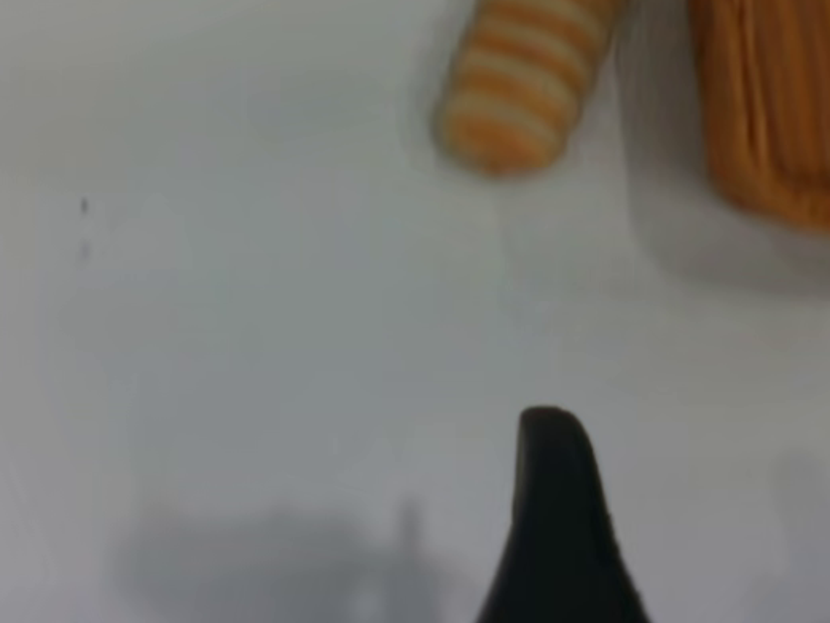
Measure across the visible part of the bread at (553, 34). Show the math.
True span ≈ 6.4 cm
Opposite edges: (476, 3), (604, 56)
Span in pixels = √((604 − 476)² + (56 − 3)²) = 139 px
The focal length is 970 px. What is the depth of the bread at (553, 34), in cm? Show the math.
Depth = focal length × true span / span in pixels = 970 × 6.4 / 139 = 44.7 cm
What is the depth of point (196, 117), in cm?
46.0
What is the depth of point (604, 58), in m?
0.48
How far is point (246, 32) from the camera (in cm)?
47.3
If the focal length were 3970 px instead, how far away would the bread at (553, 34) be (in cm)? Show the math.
Depth = focal length × true span / span in pixels = 3970 × 6.4 / 139 = 182.8 cm
